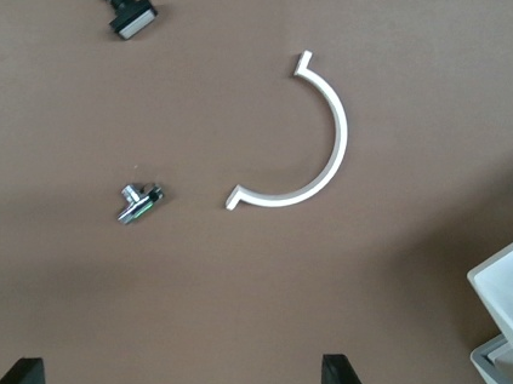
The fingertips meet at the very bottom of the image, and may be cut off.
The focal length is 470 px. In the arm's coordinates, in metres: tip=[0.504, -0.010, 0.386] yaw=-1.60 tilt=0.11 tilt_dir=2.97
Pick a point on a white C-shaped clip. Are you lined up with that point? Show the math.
White C-shaped clip: pixel (341, 136)
Where the gripper would land: (212, 177)
Offset right in the image ≈ 0.146 m
Offset up in the image ≈ 0.048 m
Image right, in the arm's axes = (cos(yaw), sin(yaw)) = (cos(-1.60), sin(-1.60)) = (-0.029, -1.000)
Image up, in the arm's axes = (-sin(yaw), cos(yaw)) = (1.000, -0.029)
Move = offset right × image right + offset up × image up = 0.146 × (-0.029, -1.000) + 0.048 × (1.000, -0.029) = (0.044, -0.147) m
Target = tip + move = (0.504, -0.010) + (0.044, -0.147) = (0.548, -0.157) m
Length of the move = √(0.044² + (-0.147)²) = 0.153 m
Lined up (within 0.02 m)? 0.153 ≥ 0.02, so no
